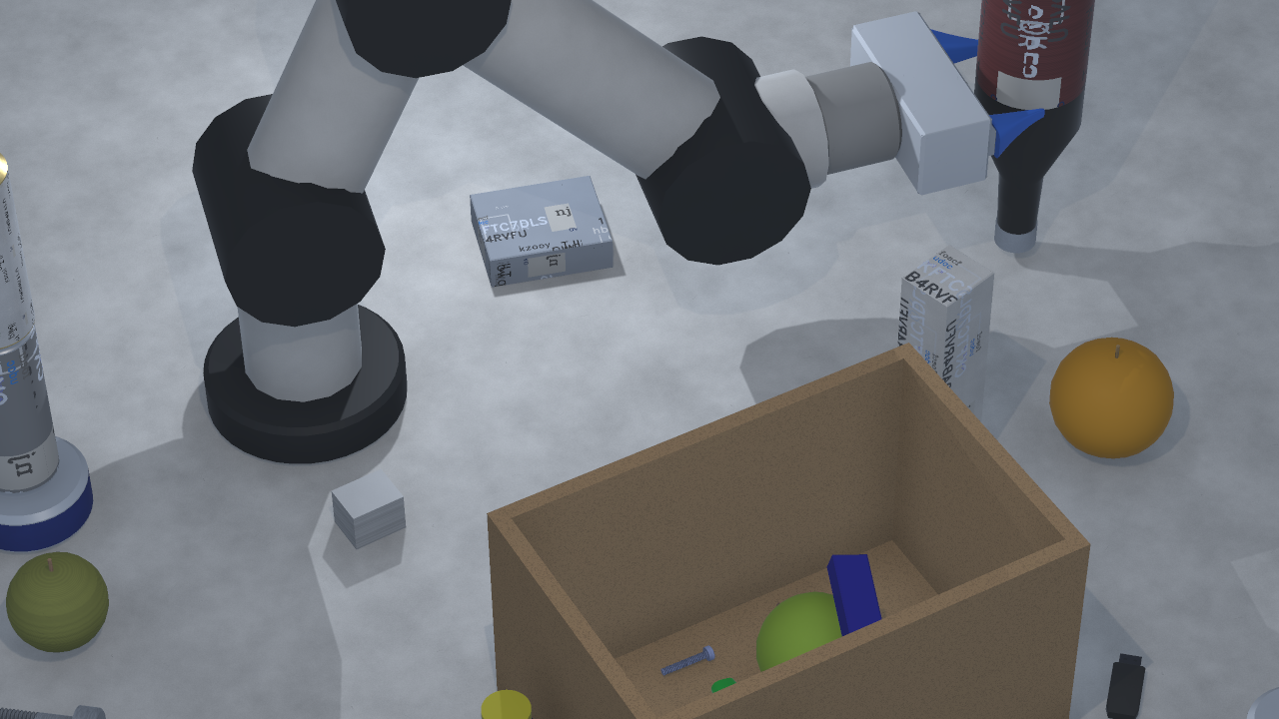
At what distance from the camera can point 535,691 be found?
205.4cm

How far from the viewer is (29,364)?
2.146m

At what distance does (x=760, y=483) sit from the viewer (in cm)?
211.3

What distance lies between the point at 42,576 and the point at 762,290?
1.883 ft

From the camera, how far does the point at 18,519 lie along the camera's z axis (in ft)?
7.221

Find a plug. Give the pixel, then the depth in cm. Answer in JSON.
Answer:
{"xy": [1125, 688], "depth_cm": 212.2}

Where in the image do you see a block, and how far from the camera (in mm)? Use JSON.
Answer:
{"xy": [369, 508], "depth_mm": 2210}

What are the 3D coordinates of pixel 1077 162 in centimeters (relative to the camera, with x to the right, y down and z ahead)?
(32.7, -14.7, 250.2)

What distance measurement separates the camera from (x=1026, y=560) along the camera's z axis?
198.2 centimetres

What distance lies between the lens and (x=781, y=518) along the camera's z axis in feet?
7.043

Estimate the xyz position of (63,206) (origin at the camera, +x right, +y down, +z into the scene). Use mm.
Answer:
(-425, -113, 2476)

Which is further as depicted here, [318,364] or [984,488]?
[318,364]

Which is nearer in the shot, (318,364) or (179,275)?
(318,364)

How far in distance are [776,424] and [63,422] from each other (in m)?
0.534

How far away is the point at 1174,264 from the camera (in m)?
2.420

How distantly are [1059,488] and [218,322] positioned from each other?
60.6cm

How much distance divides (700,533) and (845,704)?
0.633ft

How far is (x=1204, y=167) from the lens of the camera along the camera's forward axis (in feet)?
8.192

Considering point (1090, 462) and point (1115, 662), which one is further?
point (1090, 462)
